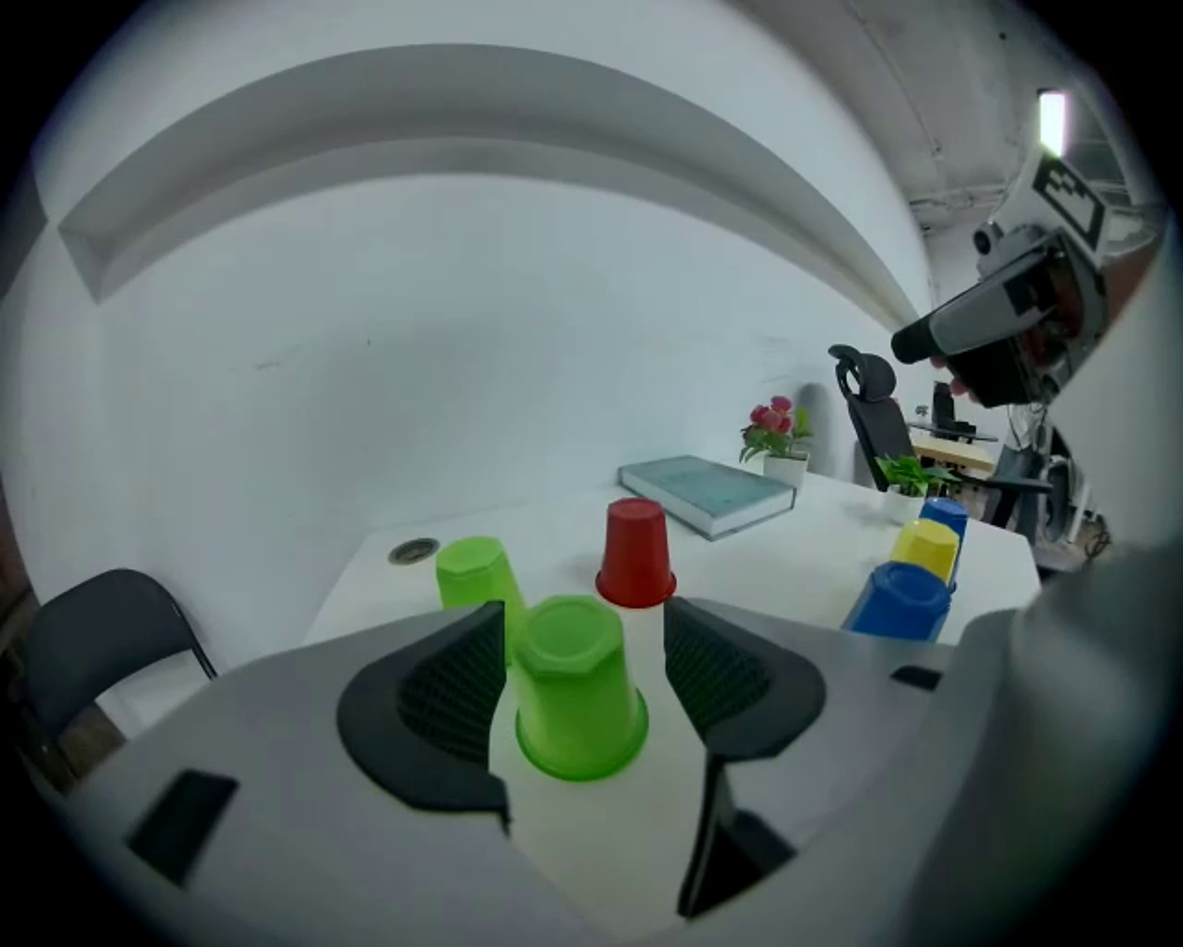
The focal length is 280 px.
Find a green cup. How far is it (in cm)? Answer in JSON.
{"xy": [581, 711], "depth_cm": 8.0}
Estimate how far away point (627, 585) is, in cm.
21.6
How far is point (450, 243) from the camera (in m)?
0.325
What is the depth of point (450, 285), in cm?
34.3
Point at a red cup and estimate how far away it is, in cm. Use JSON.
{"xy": [634, 578], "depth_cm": 21.4}
